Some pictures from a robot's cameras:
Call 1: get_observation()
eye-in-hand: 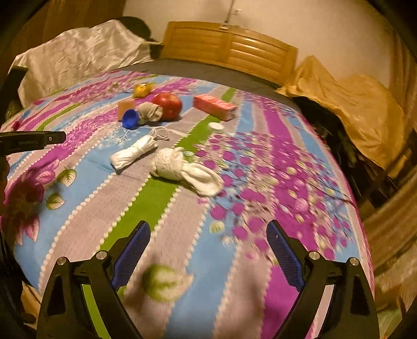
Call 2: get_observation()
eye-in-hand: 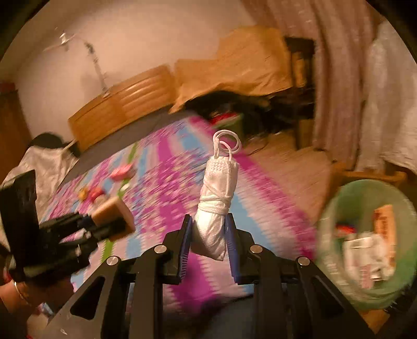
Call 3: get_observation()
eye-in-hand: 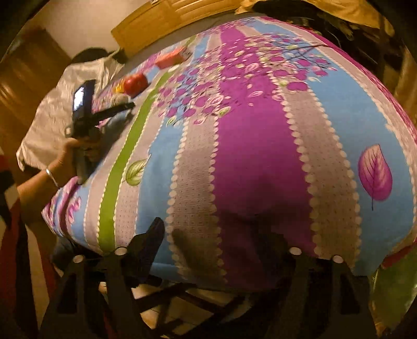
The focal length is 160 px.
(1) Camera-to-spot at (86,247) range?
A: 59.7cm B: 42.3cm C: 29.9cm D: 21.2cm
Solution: D
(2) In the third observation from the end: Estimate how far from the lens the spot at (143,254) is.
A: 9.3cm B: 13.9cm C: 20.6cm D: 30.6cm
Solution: B
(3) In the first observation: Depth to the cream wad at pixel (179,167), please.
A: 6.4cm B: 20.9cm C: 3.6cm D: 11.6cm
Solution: B
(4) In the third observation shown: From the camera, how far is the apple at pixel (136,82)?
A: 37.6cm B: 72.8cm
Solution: A
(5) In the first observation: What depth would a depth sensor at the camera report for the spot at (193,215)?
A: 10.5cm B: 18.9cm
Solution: B
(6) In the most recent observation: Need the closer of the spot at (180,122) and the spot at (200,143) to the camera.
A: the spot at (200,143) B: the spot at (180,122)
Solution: A
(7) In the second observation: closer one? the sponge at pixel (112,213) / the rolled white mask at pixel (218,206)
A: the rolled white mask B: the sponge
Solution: A
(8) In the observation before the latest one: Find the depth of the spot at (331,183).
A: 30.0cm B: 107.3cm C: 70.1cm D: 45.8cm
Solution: A
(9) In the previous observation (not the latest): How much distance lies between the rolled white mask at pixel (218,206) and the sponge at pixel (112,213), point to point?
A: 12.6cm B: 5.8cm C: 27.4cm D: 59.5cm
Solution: A
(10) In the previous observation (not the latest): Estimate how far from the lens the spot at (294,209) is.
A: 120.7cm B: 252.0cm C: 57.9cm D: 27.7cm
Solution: D
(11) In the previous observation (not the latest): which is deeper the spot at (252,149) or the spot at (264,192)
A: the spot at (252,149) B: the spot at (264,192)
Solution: A
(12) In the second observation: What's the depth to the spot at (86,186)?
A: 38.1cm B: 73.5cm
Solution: B
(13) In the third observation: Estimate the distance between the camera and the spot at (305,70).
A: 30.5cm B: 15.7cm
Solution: B
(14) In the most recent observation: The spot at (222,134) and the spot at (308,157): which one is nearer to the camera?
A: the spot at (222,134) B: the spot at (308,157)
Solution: B
